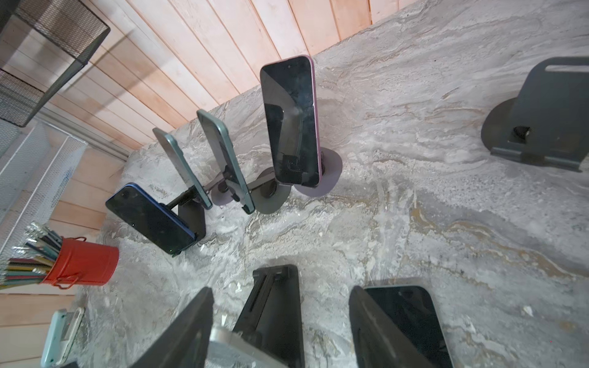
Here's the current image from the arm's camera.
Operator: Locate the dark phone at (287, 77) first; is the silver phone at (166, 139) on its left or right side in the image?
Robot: Left
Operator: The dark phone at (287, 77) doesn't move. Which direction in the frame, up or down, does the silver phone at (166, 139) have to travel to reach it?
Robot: Up
